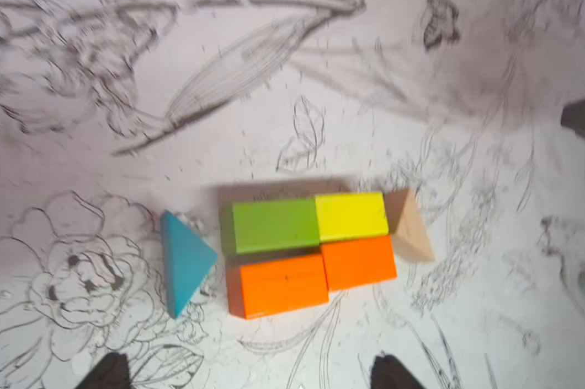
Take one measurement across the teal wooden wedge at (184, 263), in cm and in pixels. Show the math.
True span ~ 3.1 cm
Edge pixels: (164, 265), (216, 261)
Span in pixels = sqrt((216 - 164)**2 + (265 - 261)**2) = 52 px
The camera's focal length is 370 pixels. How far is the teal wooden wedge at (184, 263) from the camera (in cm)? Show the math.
Depth = focal length * true span / span in pixels = 370 * 3.1 / 52 = 22.1 cm
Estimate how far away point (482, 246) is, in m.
0.347
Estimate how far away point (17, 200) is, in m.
0.217
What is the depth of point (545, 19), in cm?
48.1
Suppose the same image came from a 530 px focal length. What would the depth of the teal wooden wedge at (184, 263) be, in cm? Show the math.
Depth = focal length * true span / span in pixels = 530 * 3.1 / 52 = 31.6 cm
